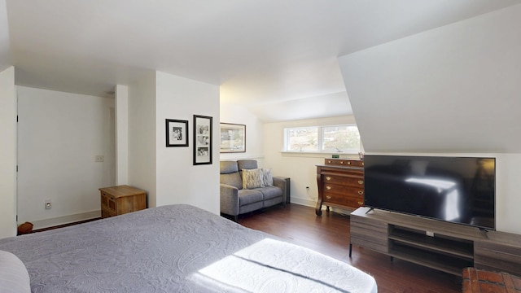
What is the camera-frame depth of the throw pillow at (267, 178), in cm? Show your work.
Opposite edges: (266, 168), (268, 186)
Actual size parallel to the image plane ~ 38.1 cm
Apparent size = sqrt((268 - 266)**2 + (186 - 168)**2) = 18 px
Focal length ~ 220 px
Distance = focal length * actual size / apparent size = 220 * 38.1 / 18 = 465.7 cm
